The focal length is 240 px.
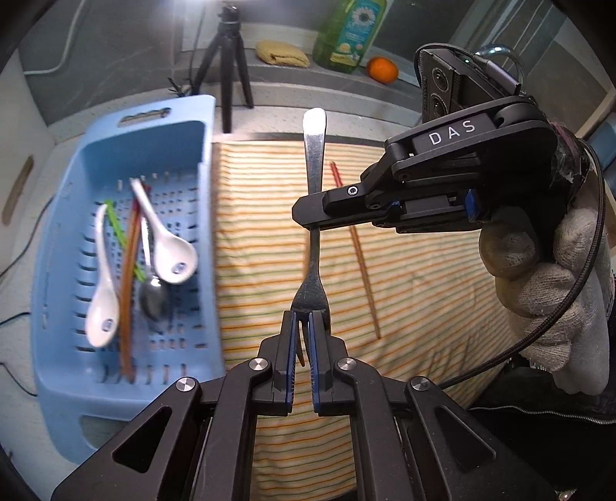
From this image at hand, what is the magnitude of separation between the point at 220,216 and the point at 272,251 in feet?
0.209

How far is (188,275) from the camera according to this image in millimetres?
193

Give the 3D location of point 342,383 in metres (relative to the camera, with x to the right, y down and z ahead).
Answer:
(0.014, 0.044, 0.074)

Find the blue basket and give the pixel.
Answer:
(57, 269)

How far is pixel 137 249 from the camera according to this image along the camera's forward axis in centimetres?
21.0

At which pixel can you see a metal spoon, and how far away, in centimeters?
[153, 296], 19.4 centimeters

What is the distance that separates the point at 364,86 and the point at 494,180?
1.476 ft

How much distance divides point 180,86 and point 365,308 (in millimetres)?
453

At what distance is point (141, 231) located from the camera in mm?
215

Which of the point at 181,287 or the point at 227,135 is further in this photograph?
the point at 227,135

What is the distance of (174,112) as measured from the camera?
20.9 centimetres

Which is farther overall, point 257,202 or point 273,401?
point 257,202

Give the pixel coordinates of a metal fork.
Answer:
(314, 247)

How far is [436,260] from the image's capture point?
28.0 centimetres

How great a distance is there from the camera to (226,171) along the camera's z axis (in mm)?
245

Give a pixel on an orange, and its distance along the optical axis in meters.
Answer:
[382, 69], 0.376 meters

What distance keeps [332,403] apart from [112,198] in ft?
1.066

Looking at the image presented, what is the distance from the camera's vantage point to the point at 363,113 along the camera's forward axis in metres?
0.458

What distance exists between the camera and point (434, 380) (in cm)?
20.8

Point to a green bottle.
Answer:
(348,34)

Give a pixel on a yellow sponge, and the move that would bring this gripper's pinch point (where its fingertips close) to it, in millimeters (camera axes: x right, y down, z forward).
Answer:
(283, 53), offset (-37, -395, 175)

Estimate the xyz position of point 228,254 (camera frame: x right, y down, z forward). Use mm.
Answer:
(-70, -2, 212)
